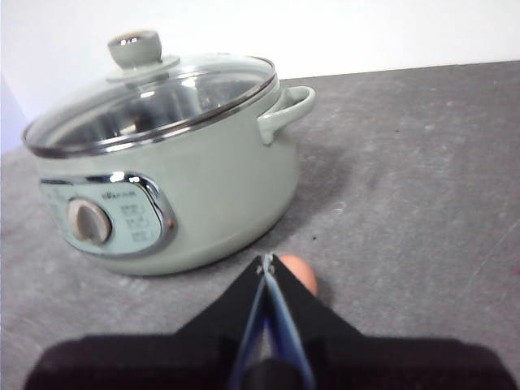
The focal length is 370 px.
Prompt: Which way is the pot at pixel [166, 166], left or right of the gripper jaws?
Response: left

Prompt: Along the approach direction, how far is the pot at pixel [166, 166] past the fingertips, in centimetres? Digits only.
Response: 14.1

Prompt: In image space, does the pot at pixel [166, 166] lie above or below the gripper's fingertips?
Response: above

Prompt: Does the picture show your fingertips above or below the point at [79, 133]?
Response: below

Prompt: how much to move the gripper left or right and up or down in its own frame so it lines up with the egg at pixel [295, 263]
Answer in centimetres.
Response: 2.1 to the right and 7.2 down

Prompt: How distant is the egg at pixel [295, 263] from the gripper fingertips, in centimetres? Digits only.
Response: 13.7

